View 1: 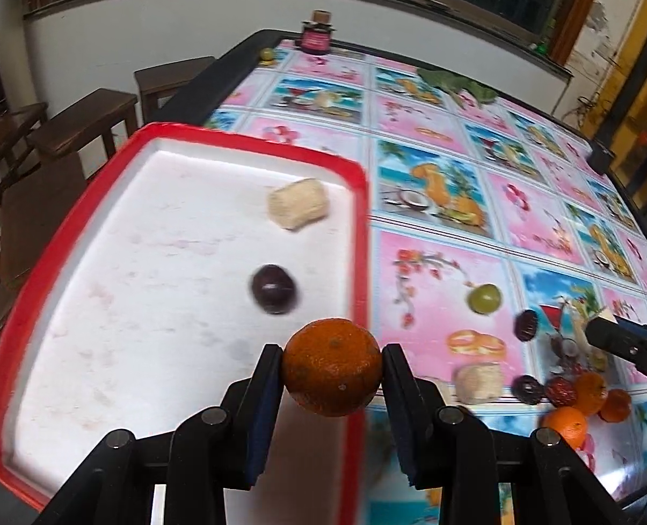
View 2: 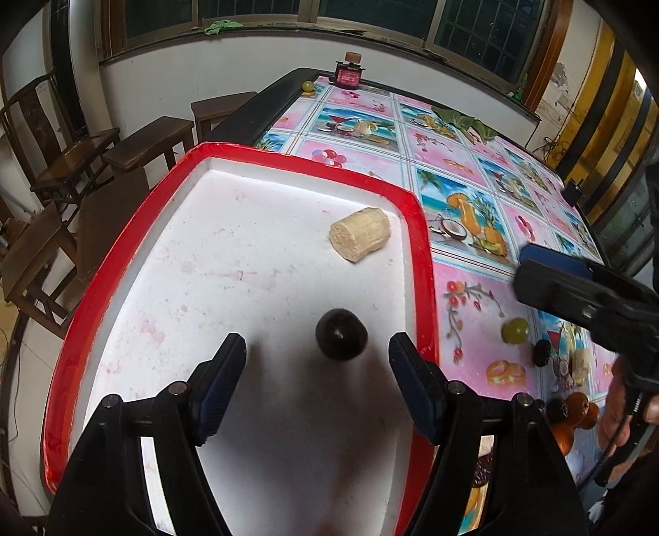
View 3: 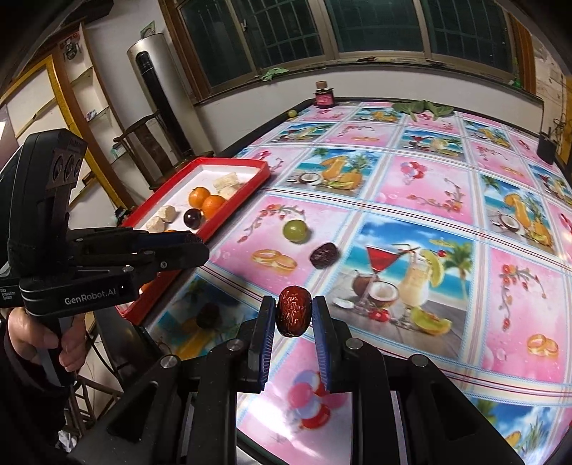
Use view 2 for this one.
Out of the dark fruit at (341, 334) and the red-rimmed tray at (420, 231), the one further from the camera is the red-rimmed tray.
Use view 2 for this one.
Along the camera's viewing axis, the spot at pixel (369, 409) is 13.0 centimeters out.
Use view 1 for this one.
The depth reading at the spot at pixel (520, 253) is 29.5 centimeters.
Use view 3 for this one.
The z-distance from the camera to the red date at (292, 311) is 11.4 centimeters.
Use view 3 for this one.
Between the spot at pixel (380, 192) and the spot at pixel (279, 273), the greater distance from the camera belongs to the spot at pixel (380, 192).
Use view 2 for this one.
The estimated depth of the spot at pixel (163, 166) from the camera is 124.0 centimeters.
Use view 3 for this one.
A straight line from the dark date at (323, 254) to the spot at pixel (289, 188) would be 15.2 centimeters long.
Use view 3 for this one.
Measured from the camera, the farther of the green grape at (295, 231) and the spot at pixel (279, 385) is the green grape at (295, 231).
